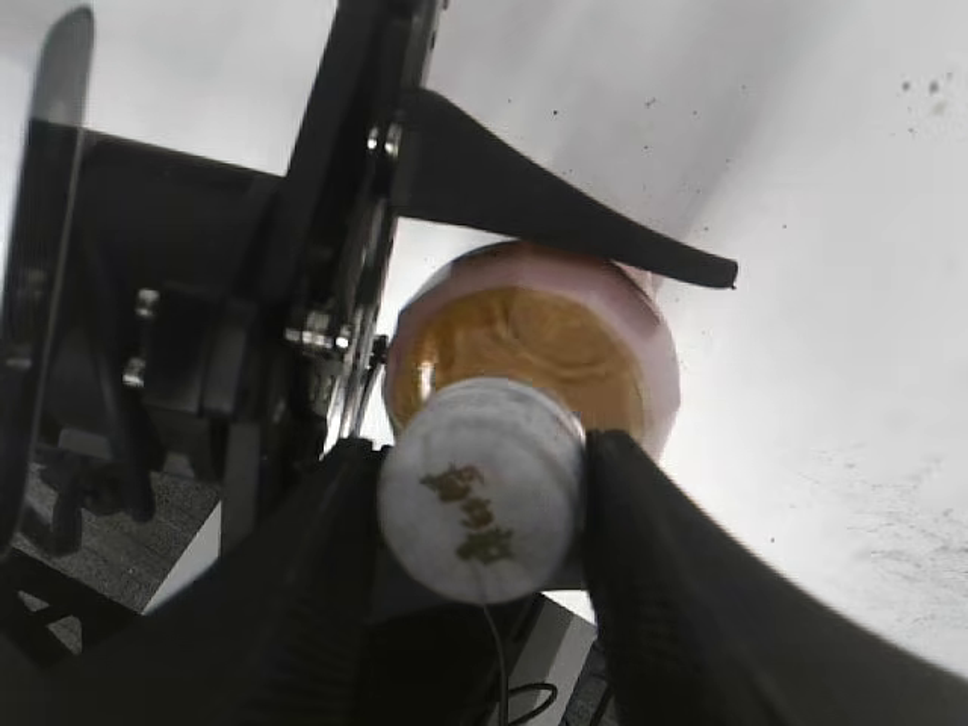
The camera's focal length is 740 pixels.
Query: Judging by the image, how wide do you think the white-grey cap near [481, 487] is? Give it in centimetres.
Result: That'd be about 2.8 centimetres.
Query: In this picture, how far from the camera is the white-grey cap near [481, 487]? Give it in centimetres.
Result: Close to 10.1 centimetres.
